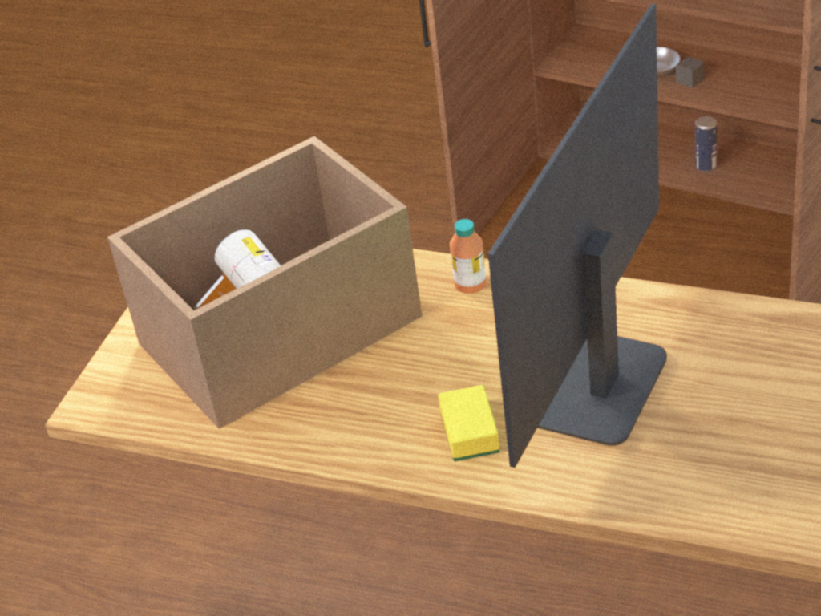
Operator: distance camera the sponge at (468, 423)
Use centimetres. Round it. Write numbers in words.
Robot: two hundred thirty-five centimetres
Operator: distance camera the monitor at (581, 266)
Use centimetres. Round it. Write numbers in words.
Robot: two hundred twenty-five centimetres
Operator: When you look at this picture and think about how far things are from the camera, which would you say is nearer, pixel (565, 327) or the bottle at (467, 258)?
Robot: pixel (565, 327)
Operator: How far is the sponge at (468, 423) to the bottle at (467, 258)? Use centimetres. Round it. Write numbers in words.
Robot: thirty-four centimetres
Operator: What's the 3D distance pixel (179, 272) to the monitor at (581, 266)? Use centimetres. Round it. Write numbers in words.
Robot: sixty-nine centimetres
Operator: How far back from the lens is pixel (349, 221)? Use centimetres. Round it. Write numbers in words.
Robot: two hundred sixty-four centimetres
